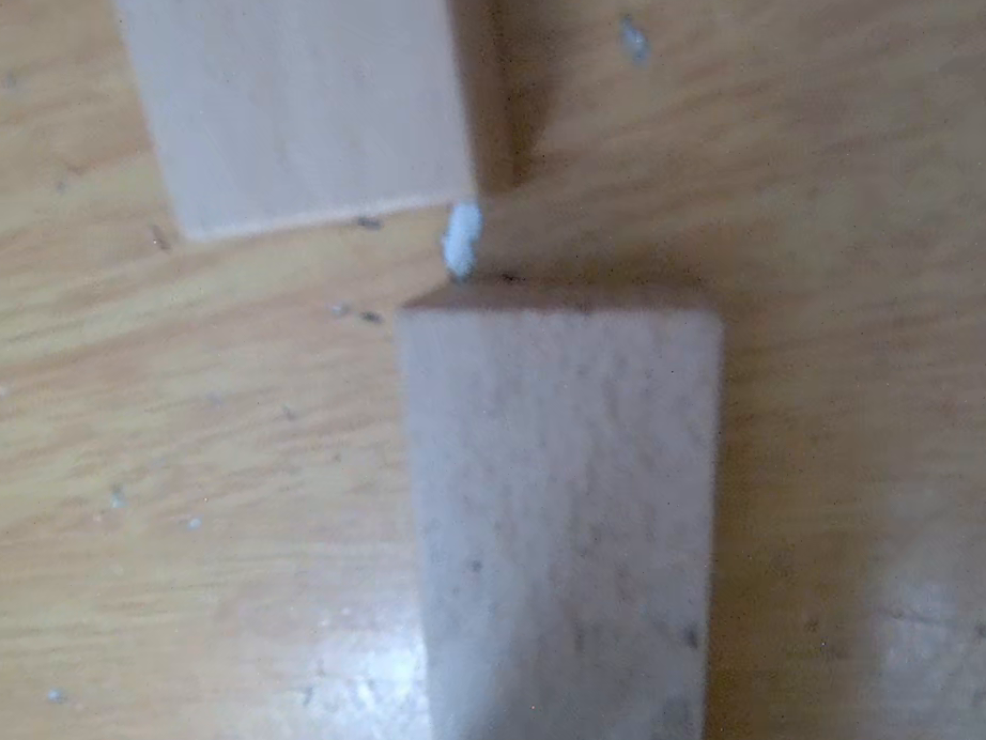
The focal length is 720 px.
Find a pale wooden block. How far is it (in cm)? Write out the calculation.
Position in the image: (585, 592)
Edge pixels: (428, 668), (704, 676)
Size in the image = √((704 − 428)² + (676 − 668)²) = 276 px
Actual size ≈ 2.8 cm
Distance = focal length × actual size ÷ size in the image = 720 × 2.8 ÷ 276 = 7.3 cm
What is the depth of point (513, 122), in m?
0.07
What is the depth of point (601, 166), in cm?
6.8
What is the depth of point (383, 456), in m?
0.08
